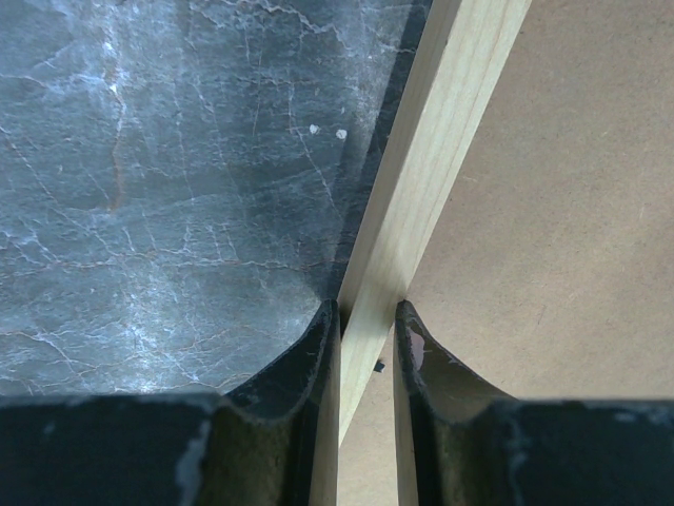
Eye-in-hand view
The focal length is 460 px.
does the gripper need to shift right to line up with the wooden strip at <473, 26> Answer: yep
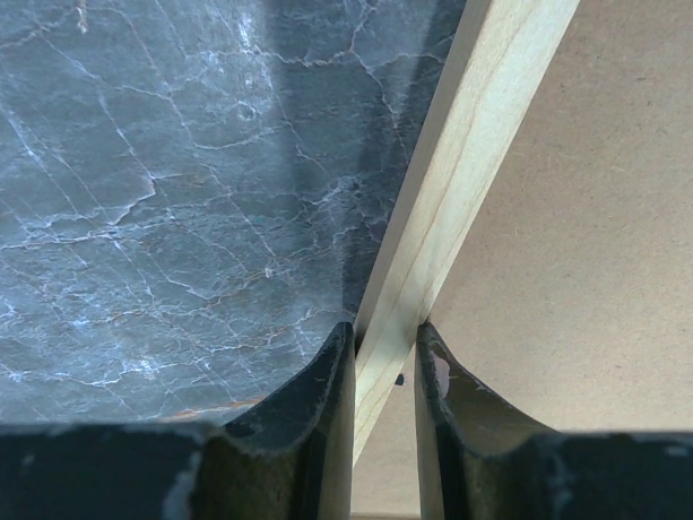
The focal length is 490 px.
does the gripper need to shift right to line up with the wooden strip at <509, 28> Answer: yep
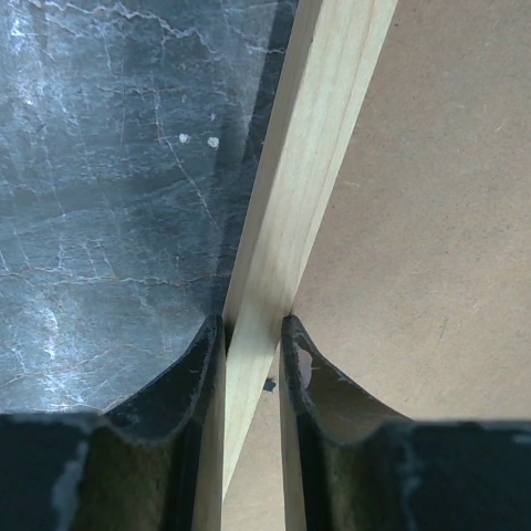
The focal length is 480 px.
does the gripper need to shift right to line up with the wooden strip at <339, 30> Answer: yep
